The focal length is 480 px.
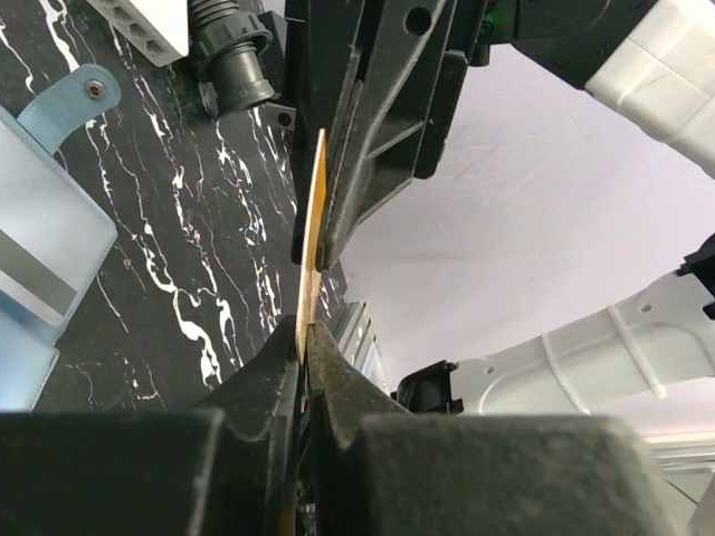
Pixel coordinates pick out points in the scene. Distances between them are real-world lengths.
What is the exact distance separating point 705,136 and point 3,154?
330 mm

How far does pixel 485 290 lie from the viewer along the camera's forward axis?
698 millimetres

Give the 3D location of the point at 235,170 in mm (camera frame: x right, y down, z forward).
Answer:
(-108, -86, 418)

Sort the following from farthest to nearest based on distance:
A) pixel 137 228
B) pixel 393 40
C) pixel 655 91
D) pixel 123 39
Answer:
pixel 123 39 → pixel 137 228 → pixel 655 91 → pixel 393 40

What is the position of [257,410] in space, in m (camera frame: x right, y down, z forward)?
(-0.016, 0.023, 0.077)

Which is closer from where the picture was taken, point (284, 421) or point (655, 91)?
point (284, 421)

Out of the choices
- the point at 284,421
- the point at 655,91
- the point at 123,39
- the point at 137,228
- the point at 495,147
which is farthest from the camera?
the point at 495,147

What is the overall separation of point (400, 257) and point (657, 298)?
37.3 cm

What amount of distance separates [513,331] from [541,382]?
0.34 metres

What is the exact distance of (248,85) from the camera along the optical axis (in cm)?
37.6

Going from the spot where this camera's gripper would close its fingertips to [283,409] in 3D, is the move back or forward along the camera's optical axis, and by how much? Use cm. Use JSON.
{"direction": "back", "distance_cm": 6.9}

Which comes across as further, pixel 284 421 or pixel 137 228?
pixel 137 228

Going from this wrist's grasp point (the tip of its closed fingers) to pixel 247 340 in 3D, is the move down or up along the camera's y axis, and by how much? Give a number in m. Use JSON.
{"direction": "down", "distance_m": 0.038}

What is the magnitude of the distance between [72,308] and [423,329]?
23.09 inches

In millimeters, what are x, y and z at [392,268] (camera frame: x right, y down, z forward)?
(49, 1, 709)

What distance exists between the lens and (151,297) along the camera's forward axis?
0.27 metres

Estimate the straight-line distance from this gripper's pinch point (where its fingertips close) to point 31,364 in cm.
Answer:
11.4

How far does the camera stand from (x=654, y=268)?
2.141 ft

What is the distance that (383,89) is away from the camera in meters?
0.15

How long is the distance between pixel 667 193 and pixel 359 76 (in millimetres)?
600

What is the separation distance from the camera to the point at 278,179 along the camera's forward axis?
51.6 centimetres

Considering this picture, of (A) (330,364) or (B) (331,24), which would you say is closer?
(A) (330,364)

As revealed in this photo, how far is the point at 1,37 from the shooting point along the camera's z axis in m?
0.21

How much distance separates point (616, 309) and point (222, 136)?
34.2cm

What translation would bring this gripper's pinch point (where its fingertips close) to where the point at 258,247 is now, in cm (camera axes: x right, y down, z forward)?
(-7.3, -3.8, 28.5)

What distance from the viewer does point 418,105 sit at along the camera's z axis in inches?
7.35

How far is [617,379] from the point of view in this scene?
367 mm
